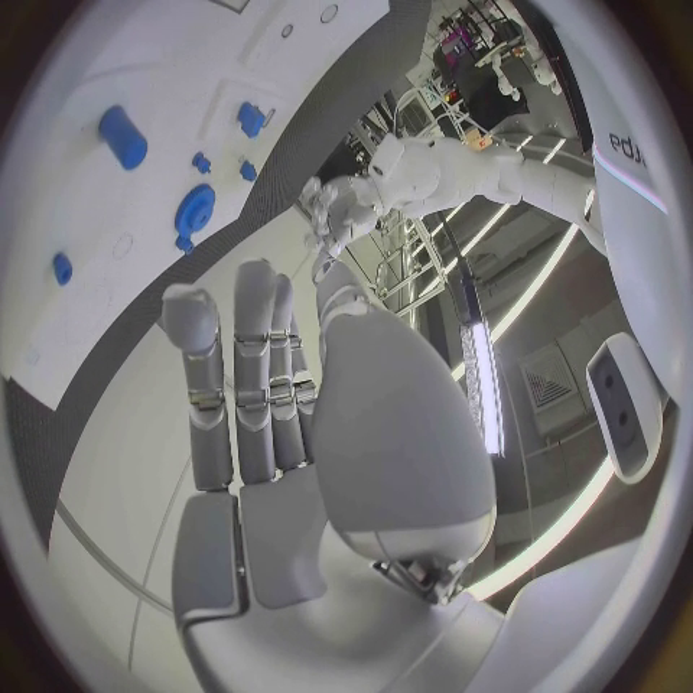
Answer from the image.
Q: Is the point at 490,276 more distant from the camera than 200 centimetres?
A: Yep.
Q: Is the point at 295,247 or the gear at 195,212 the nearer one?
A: The gear at 195,212.
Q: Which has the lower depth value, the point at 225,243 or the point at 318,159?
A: The point at 225,243.
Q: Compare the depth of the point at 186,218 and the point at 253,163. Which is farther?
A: The point at 253,163.
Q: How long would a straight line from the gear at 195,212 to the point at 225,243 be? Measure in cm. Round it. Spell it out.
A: Twenty-four centimetres.
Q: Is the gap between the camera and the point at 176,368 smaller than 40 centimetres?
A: Nope.
